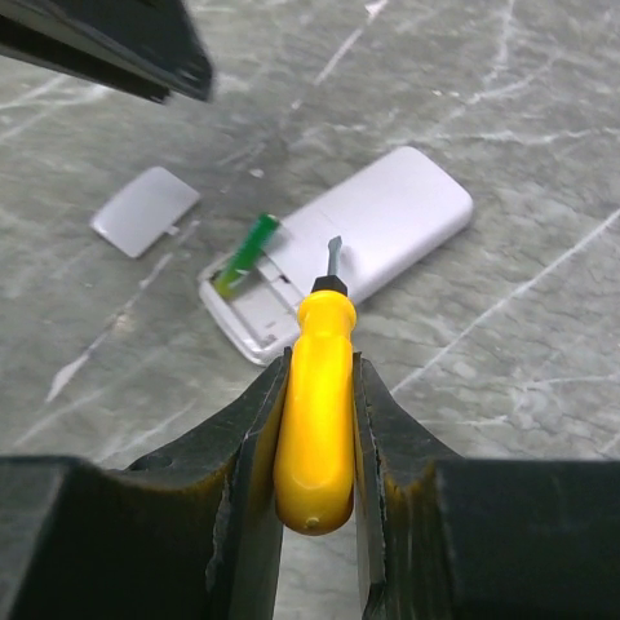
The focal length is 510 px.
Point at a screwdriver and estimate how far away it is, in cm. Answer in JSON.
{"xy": [314, 451], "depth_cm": 10.5}
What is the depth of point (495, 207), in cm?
26.6
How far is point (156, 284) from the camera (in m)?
0.246
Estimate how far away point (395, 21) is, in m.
0.337
